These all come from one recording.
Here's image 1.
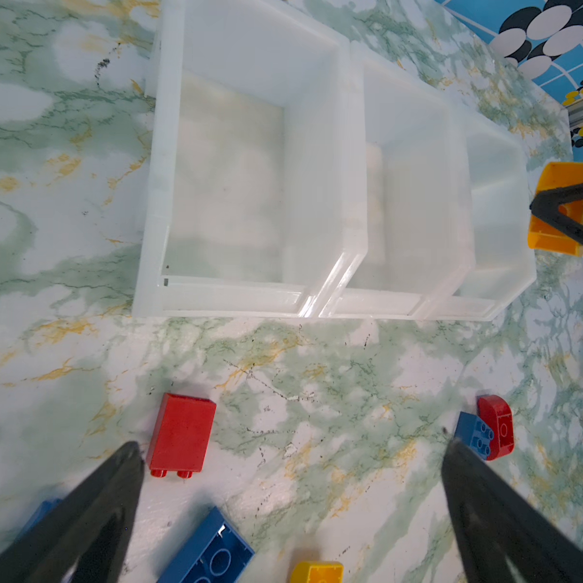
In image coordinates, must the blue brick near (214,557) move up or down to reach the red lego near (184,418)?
up

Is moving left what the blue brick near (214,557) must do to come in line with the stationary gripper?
no

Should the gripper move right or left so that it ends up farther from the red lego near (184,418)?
right

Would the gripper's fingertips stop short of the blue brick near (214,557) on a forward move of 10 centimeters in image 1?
no

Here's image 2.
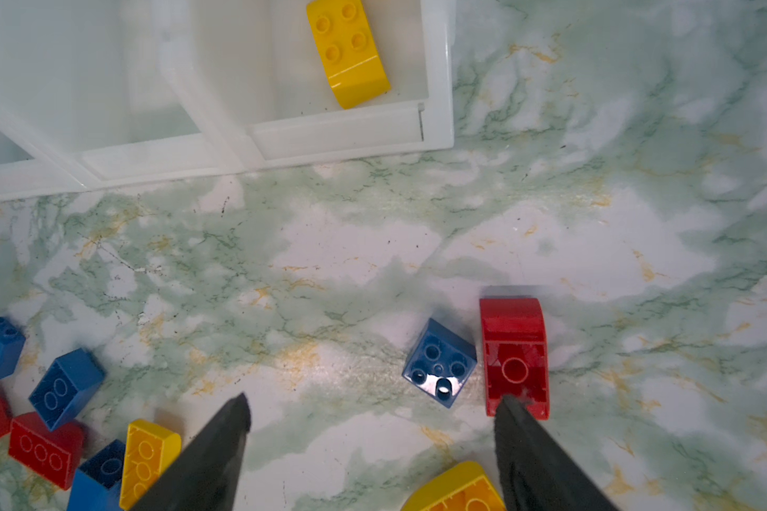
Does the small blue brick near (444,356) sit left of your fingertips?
no

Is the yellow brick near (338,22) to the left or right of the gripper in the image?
left

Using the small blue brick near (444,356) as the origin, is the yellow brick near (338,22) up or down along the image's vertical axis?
up

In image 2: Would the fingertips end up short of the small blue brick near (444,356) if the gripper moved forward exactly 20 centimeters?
no

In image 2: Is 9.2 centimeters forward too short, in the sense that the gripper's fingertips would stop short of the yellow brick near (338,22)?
yes

